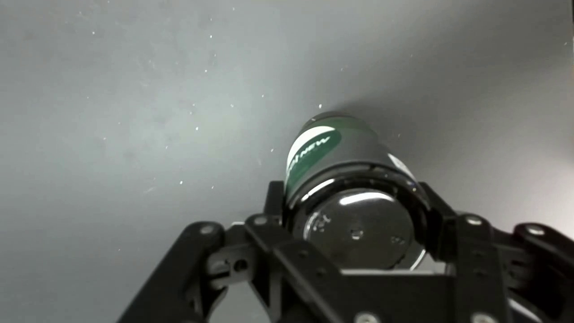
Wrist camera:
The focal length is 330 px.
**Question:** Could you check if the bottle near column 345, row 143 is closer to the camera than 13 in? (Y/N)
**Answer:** Y.

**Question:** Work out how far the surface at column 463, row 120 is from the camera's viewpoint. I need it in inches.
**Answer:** About 11.3 in.

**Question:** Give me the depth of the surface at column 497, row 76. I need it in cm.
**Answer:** About 27.8 cm.

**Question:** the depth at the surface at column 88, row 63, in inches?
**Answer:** About 11.8 in.

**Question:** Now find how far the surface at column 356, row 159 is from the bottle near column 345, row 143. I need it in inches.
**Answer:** About 1.0 in.

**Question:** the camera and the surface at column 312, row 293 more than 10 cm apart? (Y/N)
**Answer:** N.

